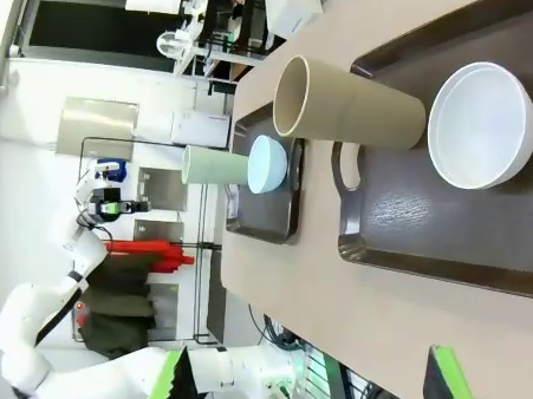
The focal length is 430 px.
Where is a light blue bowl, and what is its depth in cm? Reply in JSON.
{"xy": [267, 159], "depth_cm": 77.3}
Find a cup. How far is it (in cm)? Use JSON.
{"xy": [323, 103], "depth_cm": 40.3}
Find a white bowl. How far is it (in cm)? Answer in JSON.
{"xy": [482, 118], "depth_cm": 38.1}
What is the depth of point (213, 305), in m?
4.476
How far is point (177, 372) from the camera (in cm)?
12.2
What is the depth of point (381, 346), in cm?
53.8
